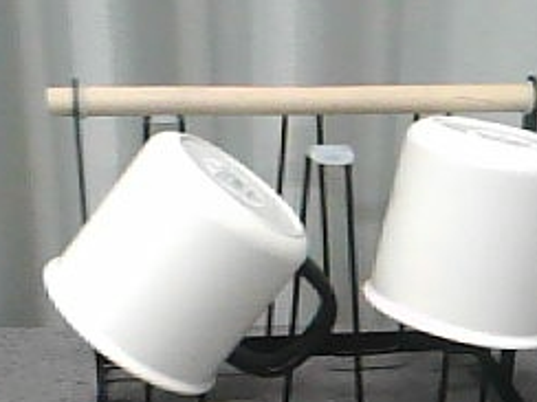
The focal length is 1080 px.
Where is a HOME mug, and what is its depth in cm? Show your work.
Location: (192, 244)
Opposite edges: (130, 371), (273, 193)
Size in pixels = sqrt((273 - 130)^2 + (371 - 193)^2) = 228 px
Real size: about 10.4 cm
Depth = focal length * real size / size in pixels = 1080 * 10.4 / 228 = 49.3 cm
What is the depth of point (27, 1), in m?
0.625
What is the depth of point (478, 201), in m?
0.463
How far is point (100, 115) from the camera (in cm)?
50.9
